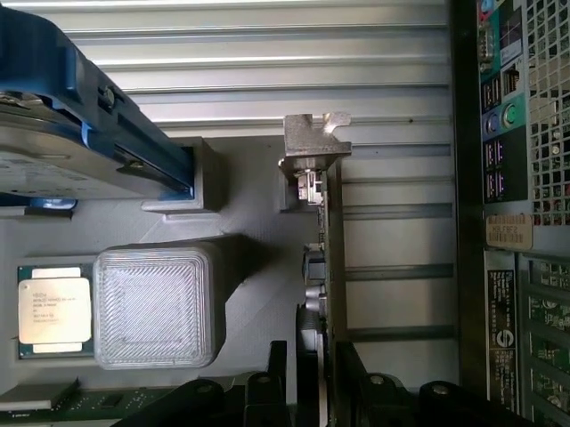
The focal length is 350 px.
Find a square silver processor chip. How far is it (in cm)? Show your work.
Position in the image: (54, 306)
Edge pixels: (55, 278), (55, 343)
Size in the image = 343 − 278 = 65 px
Real size ≈ 3.7 cm
Distance = focal length × real size ÷ size in the image = 350 × 3.7 ÷ 65 = 19.9 cm
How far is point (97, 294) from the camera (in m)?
0.079
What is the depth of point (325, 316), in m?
0.135
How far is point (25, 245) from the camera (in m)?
0.215
